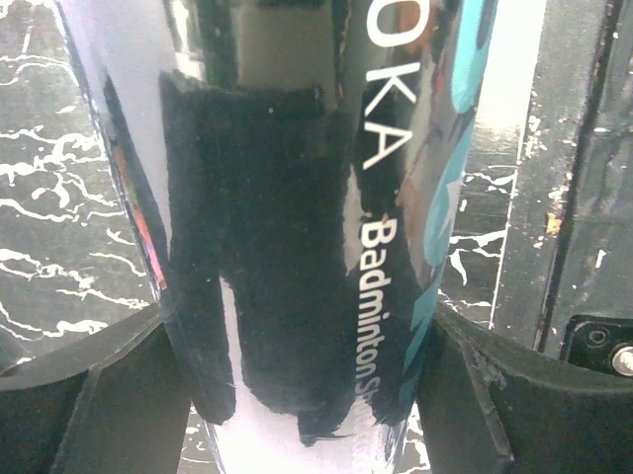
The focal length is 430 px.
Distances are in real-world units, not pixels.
Going straight from pixel [338, 241] to pixel [92, 280] covers 314 mm.
Seen from the camera, of pixel [80, 422] and pixel [49, 177] the further one is pixel [49, 177].
Along the camera's viewing axis, pixel [92, 280] is 324 mm out.
The distance from the camera to pixel [338, 241] is 65 mm.
In this image, the depth of pixel [230, 176] is roughly 58 mm.
Pixel [282, 442] lies at roughly 96 mm from the camera.
The distance from the camera to pixel [332, 301] is 72 mm.
